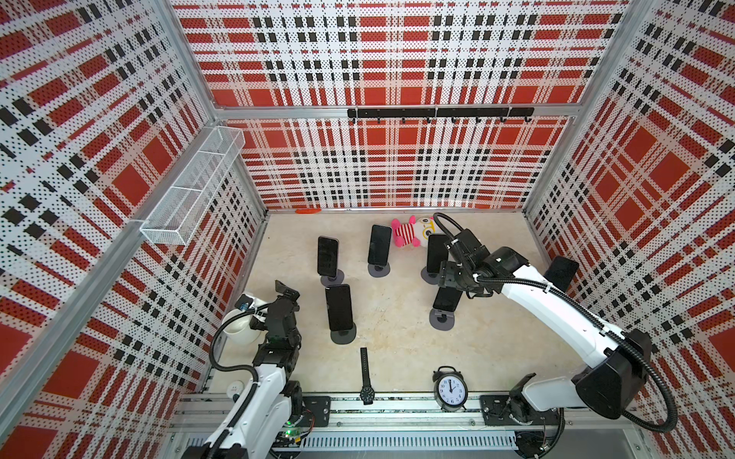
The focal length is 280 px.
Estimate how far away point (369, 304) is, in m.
0.949
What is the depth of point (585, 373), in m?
0.501
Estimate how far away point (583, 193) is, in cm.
93.5
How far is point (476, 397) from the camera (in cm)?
78.2
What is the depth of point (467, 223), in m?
1.198
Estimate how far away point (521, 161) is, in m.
1.092
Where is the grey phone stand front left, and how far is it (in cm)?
(347, 336), 88.2 cm
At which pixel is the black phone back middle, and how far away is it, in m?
(379, 251), 0.963 m
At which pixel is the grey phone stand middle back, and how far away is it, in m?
(378, 271), 1.030 m
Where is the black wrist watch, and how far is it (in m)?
(367, 394), 0.772 m
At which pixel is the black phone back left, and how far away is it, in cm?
(328, 246), 90.5 cm
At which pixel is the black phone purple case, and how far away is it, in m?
(340, 314), 0.827 m
